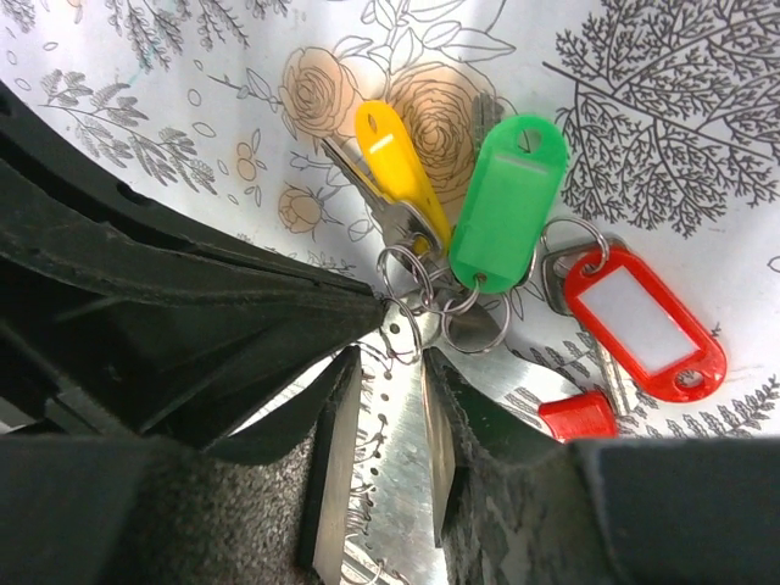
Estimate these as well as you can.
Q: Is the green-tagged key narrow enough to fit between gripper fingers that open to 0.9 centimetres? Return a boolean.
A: False
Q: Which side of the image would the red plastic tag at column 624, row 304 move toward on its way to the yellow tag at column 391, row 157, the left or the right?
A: Left.
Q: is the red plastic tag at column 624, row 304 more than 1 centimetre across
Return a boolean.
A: True
